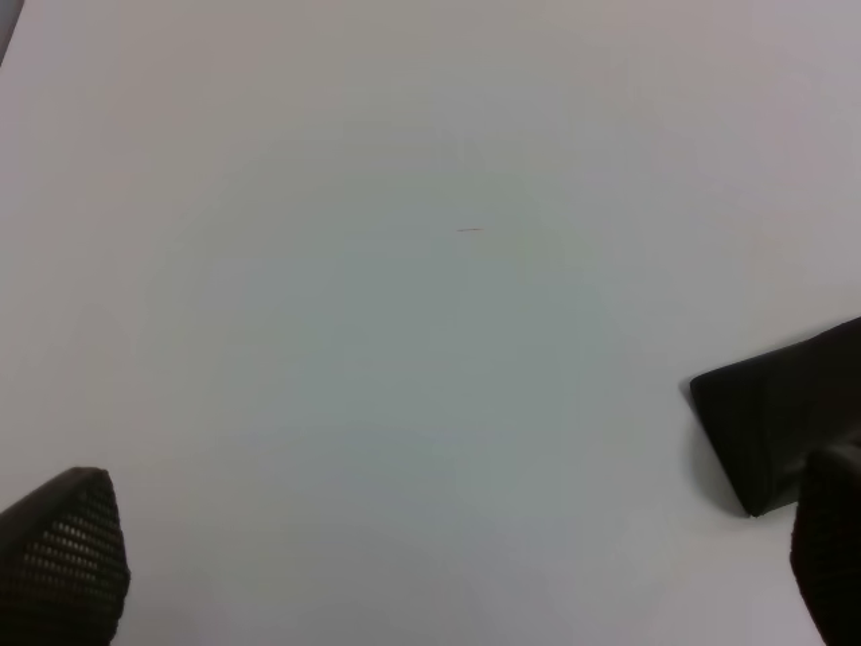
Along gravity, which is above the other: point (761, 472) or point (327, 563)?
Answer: Point (761, 472).
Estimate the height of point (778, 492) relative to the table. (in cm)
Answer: 2.1 cm.
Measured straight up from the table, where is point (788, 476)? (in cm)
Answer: 2.6 cm.
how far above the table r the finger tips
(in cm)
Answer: 23.7 cm.
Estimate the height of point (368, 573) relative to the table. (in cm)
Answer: 0.0 cm.
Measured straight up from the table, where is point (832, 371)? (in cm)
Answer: 2.6 cm.
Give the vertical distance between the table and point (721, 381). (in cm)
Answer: 1.5 cm.
